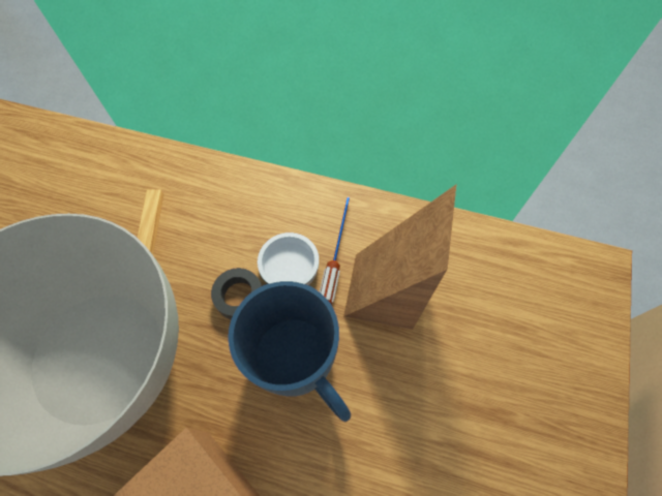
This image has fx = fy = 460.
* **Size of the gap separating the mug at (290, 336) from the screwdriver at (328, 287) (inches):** 0.7 inches
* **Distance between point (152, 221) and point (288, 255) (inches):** 6.3 inches
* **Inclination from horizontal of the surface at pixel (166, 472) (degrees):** 0 degrees
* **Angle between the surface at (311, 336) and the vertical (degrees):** 90 degrees
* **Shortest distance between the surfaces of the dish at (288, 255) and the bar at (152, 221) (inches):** 4.8 inches
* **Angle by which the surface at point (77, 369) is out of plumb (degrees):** 90 degrees
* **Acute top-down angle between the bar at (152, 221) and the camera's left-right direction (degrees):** 90 degrees
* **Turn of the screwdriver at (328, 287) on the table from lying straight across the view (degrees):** 78 degrees
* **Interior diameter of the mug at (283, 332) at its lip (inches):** 3.3 inches
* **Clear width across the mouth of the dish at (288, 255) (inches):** 2.2 inches
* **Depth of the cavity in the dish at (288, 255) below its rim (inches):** 0.6 inches
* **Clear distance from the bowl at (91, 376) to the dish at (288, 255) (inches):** 3.6 inches
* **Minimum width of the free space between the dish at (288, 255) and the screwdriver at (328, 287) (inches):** 0.3 inches
